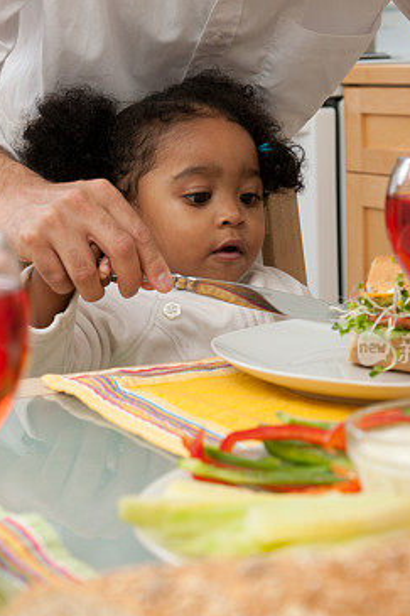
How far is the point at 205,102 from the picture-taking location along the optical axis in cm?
205

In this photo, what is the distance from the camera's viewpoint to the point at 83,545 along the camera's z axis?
2.61ft

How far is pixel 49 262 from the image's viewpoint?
4.73 feet

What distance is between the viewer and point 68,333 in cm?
168

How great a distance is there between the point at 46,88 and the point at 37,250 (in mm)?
699

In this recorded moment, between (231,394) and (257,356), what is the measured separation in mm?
66

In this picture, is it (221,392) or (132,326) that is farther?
(132,326)

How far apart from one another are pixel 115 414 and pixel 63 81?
106cm

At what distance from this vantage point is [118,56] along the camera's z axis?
6.89 ft

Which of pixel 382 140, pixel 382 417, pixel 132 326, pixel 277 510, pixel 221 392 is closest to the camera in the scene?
pixel 277 510

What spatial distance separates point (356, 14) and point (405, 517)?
1672 mm

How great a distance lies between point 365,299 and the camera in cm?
126

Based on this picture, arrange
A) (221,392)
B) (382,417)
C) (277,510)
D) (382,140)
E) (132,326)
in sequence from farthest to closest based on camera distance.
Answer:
(382,140), (132,326), (221,392), (382,417), (277,510)

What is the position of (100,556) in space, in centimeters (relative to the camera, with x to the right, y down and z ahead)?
(-6, 15, 78)

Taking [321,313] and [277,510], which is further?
[321,313]

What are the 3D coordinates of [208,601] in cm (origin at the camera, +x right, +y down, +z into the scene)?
(0, 10, 44)

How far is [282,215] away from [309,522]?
1515mm

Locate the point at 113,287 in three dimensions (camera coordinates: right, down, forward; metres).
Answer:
(-0.14, -0.03, 2.05)

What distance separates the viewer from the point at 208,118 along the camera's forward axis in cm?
202

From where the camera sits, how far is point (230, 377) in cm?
127

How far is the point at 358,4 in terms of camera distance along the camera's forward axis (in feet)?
7.21

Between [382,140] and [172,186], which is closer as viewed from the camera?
[172,186]

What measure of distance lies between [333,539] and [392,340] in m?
0.60
